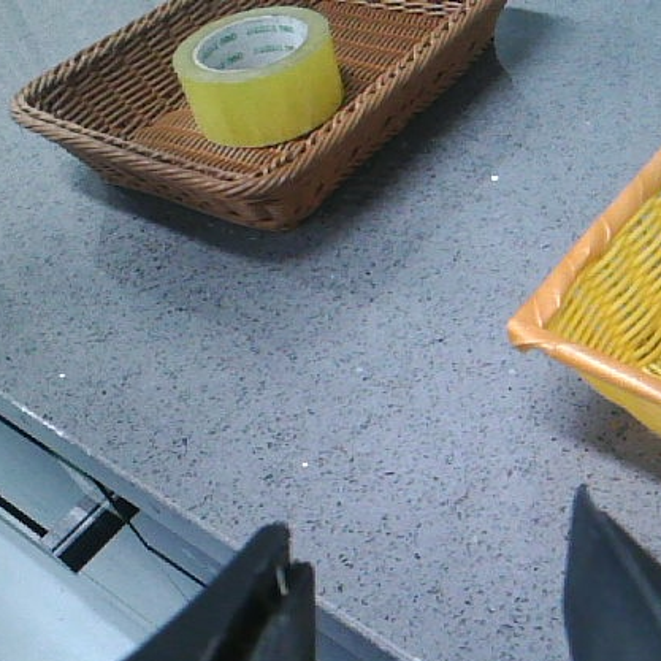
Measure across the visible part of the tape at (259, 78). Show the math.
Real size: about 10.5 cm
Edge pixels: (186, 96), (335, 59)
Size in pixels = sqrt((335 - 186)^2 + (96 - 59)^2) = 154 px
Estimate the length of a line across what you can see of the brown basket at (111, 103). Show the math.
Real size: about 26.0 cm
Edge pixels: (13, 114), (412, 114)
Size in pixels = 412 - 13 = 399 px
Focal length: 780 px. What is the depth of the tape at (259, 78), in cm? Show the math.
Distance = focal length * real size / size in pixels = 780 * 10.5 / 154 = 53.2 cm
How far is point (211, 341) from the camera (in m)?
0.442
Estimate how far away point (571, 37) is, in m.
0.622
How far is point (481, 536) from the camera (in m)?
0.337
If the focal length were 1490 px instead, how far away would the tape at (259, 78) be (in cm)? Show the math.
Distance = focal length * real size / size in pixels = 1490 * 10.5 / 154 = 101.6 cm
